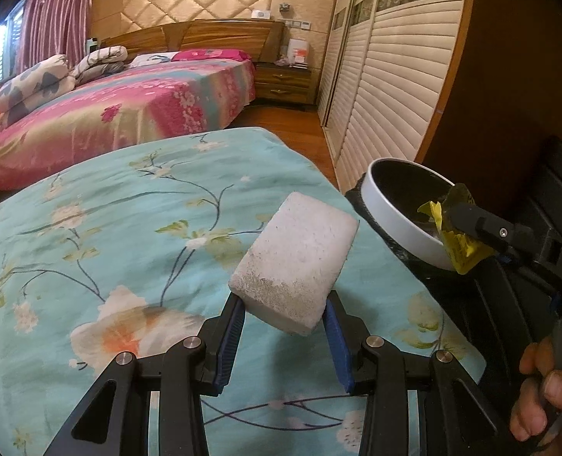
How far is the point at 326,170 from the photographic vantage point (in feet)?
3.988

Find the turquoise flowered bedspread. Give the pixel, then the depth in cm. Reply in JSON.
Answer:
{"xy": [107, 223], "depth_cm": 20.5}

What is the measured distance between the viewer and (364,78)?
2.786ft

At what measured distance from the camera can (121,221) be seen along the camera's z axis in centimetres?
21.0

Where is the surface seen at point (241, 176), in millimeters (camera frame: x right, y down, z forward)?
(-47, -62, 284)

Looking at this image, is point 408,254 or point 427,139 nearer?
point 408,254

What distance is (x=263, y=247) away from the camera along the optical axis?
120 mm

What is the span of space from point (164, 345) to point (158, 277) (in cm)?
5.8

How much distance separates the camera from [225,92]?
3.524 ft

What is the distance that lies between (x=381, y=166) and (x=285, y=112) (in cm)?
175.6

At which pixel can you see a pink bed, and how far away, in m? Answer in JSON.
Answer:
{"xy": [107, 116], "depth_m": 0.478}

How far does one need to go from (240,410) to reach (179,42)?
245.1cm

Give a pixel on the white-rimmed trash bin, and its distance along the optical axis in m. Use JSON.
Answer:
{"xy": [390, 216], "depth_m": 0.228}

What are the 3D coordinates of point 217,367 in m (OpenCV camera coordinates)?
(-0.021, 0.045, 0.068)

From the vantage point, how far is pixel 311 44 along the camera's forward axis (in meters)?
1.645

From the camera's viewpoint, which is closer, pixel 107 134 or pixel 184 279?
pixel 184 279

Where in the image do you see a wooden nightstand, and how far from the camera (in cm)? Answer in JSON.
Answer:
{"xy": [284, 83], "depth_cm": 177.0}

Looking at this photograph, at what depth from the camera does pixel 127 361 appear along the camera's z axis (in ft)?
0.199

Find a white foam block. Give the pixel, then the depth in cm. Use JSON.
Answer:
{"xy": [297, 270], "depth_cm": 11.3}

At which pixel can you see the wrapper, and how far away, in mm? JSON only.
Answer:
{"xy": [452, 239], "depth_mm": 138}

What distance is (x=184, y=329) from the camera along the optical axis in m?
0.145

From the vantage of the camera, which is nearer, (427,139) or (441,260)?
(441,260)

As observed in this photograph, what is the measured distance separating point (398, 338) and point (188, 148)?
0.346 metres
